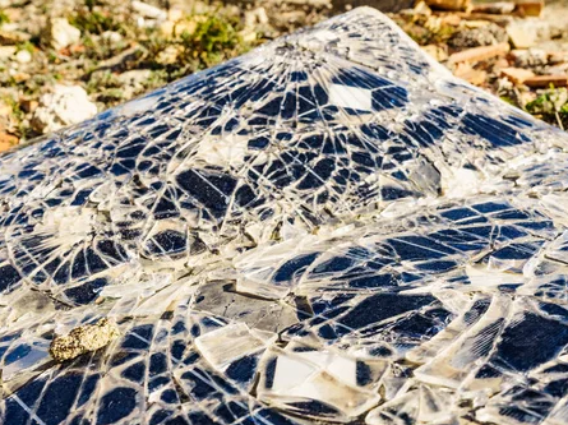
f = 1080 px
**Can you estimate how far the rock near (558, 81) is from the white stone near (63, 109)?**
approx. 1.07 m

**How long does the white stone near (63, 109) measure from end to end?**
approx. 0.12 m

